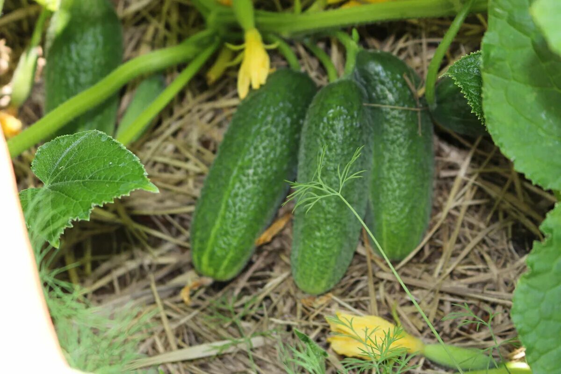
I'm wondering whether the cucumber @ x=331, y=213 is less wide than 2cm.
[A] No [B] Yes
A
Looking at this photo, what's the depth of the cucumber plant leaf @ x=79, y=180?
[A] 20.7cm [B] 38.1cm
B
I'd like the real length of the cucumber @ x=331, y=213, please.
[A] 8.5cm [B] 16.8cm [C] 23.5cm [D] 12.0cm
D
Can you tell how far the cucumber @ x=331, y=213 is from the camera?
[A] 25.6cm [B] 46.6cm
B
